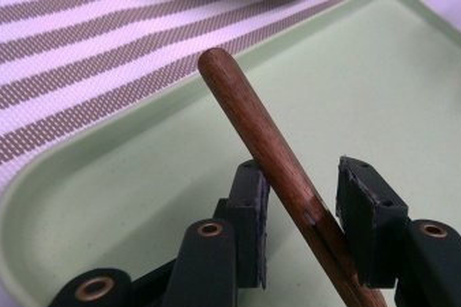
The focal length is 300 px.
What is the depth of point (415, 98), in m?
0.227
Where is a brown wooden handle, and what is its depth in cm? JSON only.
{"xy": [261, 116], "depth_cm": 8.6}
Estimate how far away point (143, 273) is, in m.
0.105
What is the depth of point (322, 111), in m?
0.182
